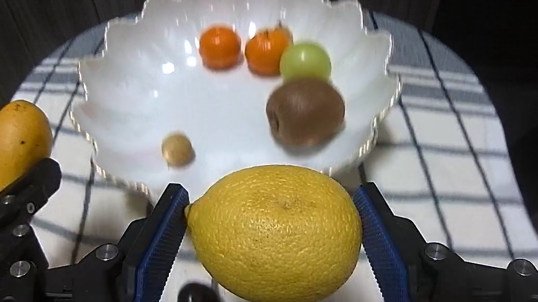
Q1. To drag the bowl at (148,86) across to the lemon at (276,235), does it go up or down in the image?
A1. Down.

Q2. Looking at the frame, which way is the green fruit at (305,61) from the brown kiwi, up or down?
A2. Up.

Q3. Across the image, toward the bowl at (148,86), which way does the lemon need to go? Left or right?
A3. Left.

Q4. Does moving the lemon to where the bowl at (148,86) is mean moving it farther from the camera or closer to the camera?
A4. Farther.

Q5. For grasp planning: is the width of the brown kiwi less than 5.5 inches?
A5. Yes.

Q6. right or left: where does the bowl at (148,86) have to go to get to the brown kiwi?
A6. Right.

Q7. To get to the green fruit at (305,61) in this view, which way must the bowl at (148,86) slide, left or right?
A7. Right.

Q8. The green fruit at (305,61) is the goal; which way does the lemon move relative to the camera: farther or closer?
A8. Farther.

